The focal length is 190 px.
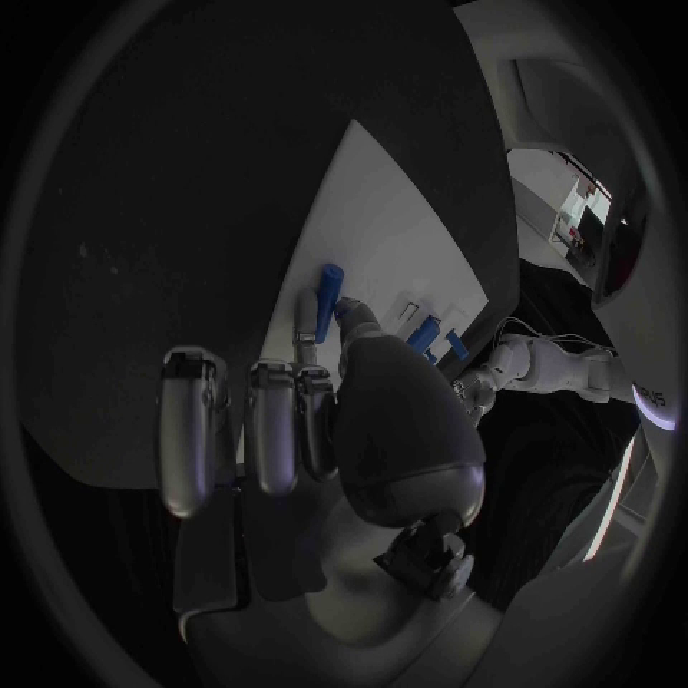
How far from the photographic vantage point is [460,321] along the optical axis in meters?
0.306

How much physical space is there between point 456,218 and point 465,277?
9.3 centimetres

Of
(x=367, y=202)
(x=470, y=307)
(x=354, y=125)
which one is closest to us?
(x=354, y=125)

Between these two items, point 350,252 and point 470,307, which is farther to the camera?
point 470,307

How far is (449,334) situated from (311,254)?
26.5 cm

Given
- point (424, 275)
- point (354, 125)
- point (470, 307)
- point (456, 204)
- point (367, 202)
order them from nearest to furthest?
point (354, 125) → point (367, 202) → point (456, 204) → point (424, 275) → point (470, 307)

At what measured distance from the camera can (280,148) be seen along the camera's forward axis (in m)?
0.074

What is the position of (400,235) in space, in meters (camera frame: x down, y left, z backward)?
(-0.066, -0.048, -0.136)

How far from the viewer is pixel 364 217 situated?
116 millimetres

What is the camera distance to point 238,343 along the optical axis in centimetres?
14.3

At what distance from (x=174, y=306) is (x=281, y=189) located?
9.1 centimetres

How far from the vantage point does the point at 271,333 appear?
0.485 ft

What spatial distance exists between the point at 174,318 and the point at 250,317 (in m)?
0.056

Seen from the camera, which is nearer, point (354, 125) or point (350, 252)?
point (354, 125)

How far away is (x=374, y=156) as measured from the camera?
0.299 feet

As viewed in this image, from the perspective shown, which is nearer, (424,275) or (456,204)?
(456,204)

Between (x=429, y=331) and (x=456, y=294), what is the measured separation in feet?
0.271

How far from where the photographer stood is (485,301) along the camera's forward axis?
1.022ft

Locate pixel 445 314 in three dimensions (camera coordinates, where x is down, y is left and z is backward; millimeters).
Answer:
(-33, -153, -253)

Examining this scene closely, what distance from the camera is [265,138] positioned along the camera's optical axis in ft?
0.224

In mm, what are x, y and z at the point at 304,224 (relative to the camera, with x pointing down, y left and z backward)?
(-57, 20, -106)

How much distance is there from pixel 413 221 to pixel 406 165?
38 mm

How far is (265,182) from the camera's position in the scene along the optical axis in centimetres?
8.3
